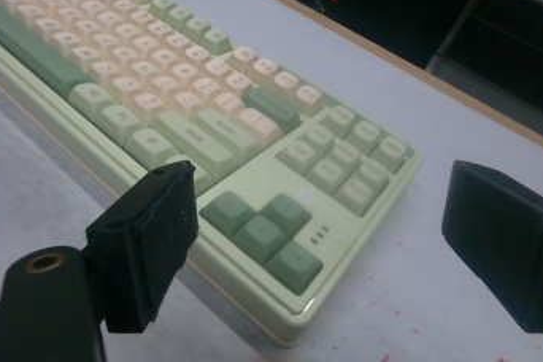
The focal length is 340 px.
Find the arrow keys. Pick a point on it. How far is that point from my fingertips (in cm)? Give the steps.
Where the fingertips would meet: pixel (317, 182), depth ~ 11.0 cm
Arrow keys: pixel (262, 234), depth ~ 14.6 cm
Ahead = object depth - fingertip depth = 14.6 - 11.0 = 3.6 cm
Right of the fingertips ~ -2.0 cm
Down from the fingertips ~ 2.3 cm
Straight-line distance = sqrt(ahead**2 + right**2 + down**2) = sqrt(3.6**2 + (-2.0)**2 + 2.3**2) = 4.7 cm
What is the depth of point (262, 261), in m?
0.144
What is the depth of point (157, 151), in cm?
16.3
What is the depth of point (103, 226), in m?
0.064
